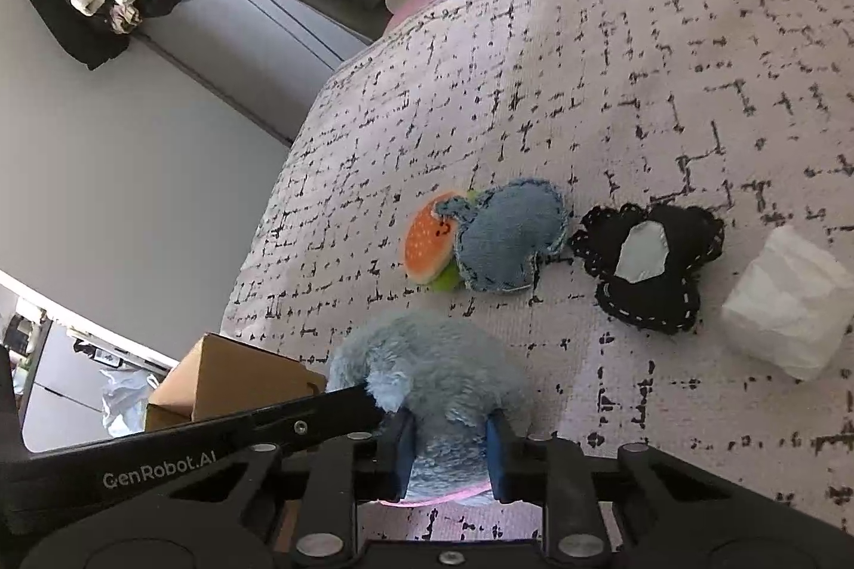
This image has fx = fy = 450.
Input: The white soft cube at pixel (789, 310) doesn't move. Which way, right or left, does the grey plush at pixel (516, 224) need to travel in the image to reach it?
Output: right
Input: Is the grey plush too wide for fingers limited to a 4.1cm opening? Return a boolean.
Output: true
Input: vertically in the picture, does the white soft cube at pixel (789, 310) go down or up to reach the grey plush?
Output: up
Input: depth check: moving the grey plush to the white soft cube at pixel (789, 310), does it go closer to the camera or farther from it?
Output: closer
